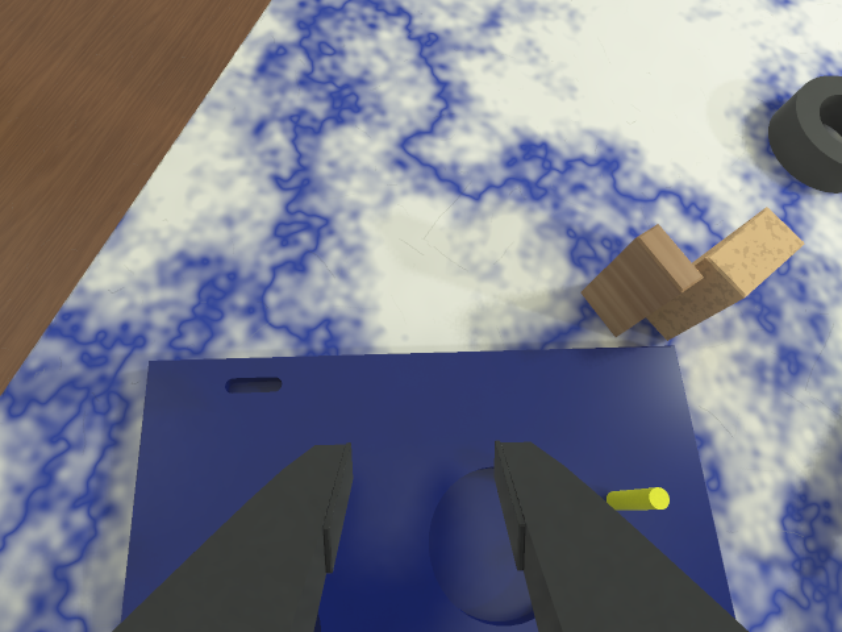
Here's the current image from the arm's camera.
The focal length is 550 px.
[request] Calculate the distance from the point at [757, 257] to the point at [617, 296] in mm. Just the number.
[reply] 48
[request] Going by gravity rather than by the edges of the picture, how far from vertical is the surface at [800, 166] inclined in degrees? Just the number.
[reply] 0
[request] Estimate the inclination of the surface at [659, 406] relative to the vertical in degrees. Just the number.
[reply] 90
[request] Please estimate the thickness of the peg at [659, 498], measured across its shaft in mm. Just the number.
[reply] 7
